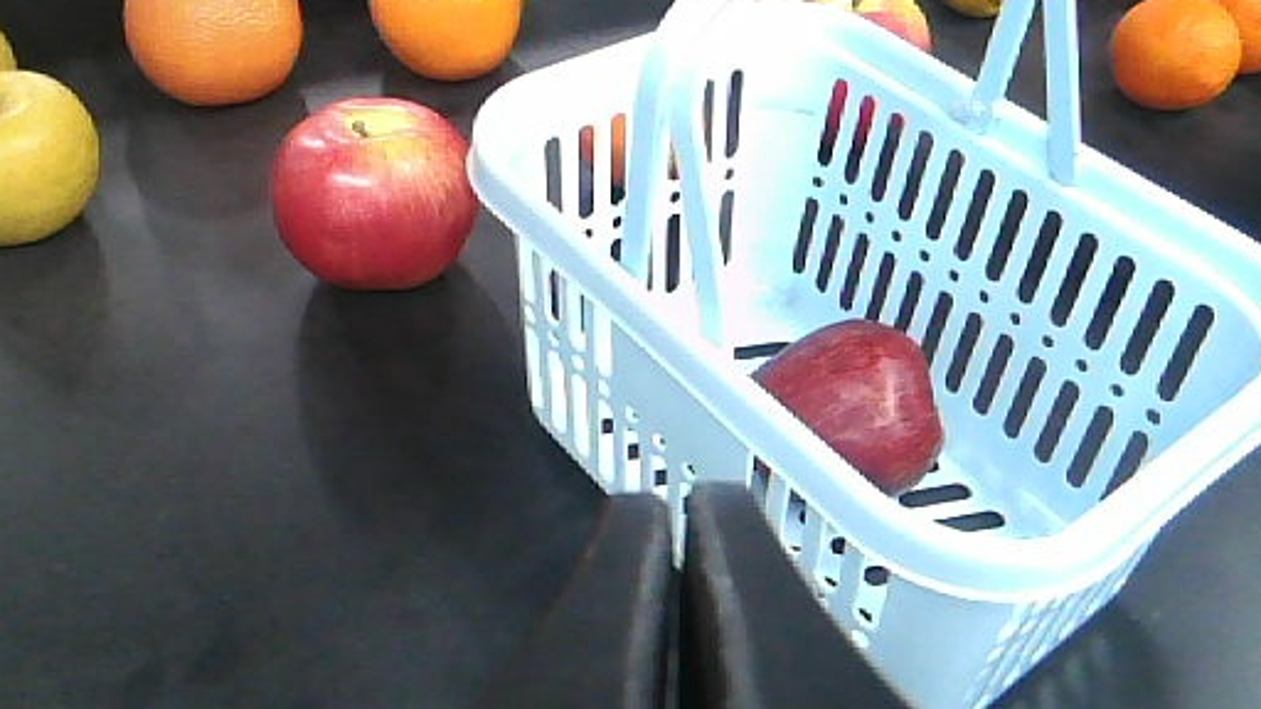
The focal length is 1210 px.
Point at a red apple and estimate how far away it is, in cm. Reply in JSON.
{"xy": [375, 200], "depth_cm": 54.1}
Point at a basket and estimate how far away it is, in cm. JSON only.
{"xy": [813, 176], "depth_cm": 55.9}
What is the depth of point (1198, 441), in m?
0.356
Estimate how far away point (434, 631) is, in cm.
45.2
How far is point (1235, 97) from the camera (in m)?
0.804
